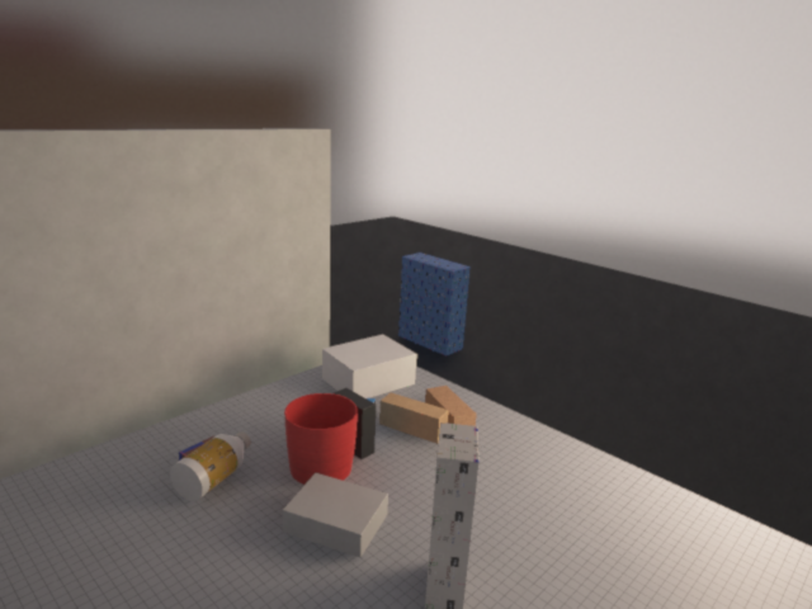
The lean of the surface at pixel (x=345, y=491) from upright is 90 degrees.
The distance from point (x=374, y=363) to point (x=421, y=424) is 18.8 centimetres.
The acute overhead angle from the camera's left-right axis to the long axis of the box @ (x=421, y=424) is 29 degrees.
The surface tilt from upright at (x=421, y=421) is 1 degree.
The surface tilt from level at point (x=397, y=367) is 89 degrees.
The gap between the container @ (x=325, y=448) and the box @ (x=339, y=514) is 1.2 centimetres.
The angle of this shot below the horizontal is 20 degrees.
